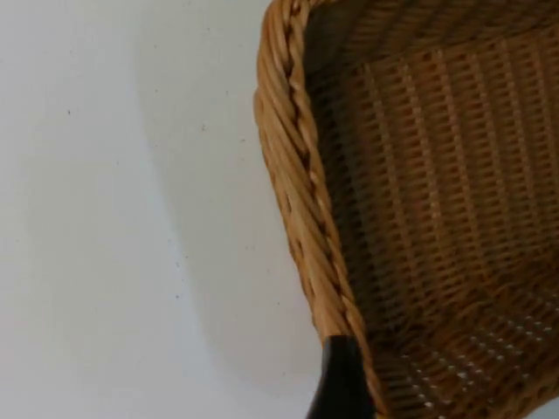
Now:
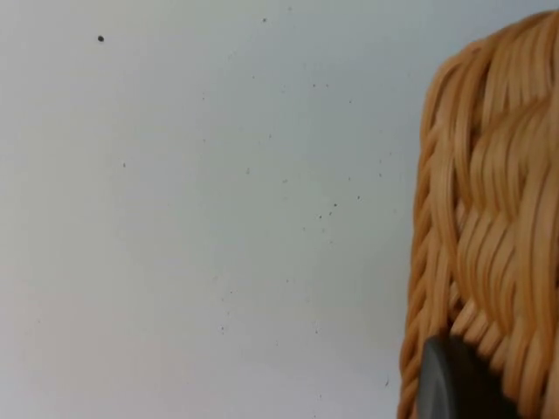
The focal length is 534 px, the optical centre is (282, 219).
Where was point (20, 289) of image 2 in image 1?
out of view
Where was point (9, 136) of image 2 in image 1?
out of view
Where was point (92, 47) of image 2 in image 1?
out of view
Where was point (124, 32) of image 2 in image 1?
out of view
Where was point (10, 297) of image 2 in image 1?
out of view
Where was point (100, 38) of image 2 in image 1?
out of view
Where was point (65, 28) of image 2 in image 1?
out of view
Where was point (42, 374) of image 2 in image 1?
out of view
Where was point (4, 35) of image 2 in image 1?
out of view
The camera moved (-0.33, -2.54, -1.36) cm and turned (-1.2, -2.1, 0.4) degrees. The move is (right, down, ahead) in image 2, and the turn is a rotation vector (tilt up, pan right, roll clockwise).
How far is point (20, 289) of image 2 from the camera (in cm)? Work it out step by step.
Same point in image 1: out of view, so can't triangulate
Estimated depth ≈ 21.6 cm
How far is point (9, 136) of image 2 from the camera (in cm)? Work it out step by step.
Same point in image 1: out of view, so can't triangulate
Estimated depth ≈ 21.4 cm
